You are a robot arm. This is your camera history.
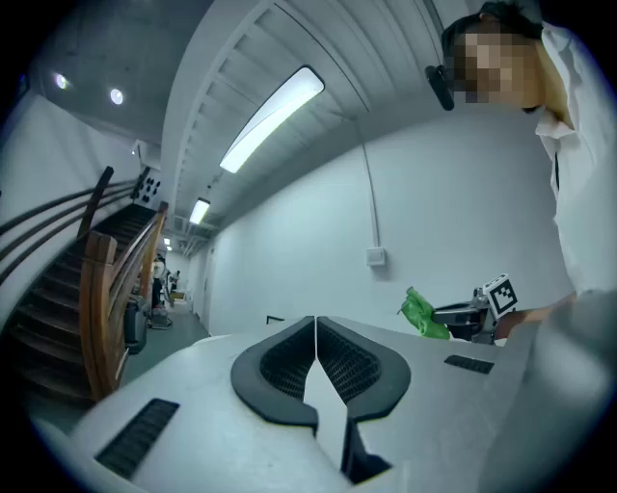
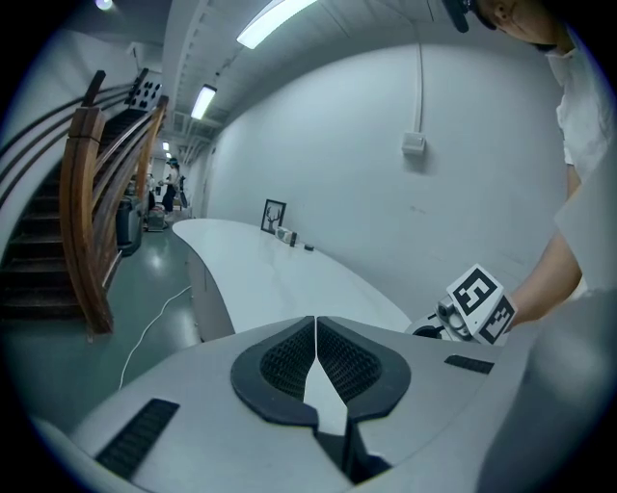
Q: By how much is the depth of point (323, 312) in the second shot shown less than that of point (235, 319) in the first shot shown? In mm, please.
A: 1250 millimetres.
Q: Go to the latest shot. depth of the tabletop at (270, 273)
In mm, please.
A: 414 millimetres.
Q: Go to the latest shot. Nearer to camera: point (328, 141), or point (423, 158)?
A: Point (423, 158).
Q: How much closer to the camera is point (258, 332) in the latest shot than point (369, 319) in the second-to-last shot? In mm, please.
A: 561 millimetres.
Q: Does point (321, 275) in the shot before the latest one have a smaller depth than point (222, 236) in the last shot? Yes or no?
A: No.
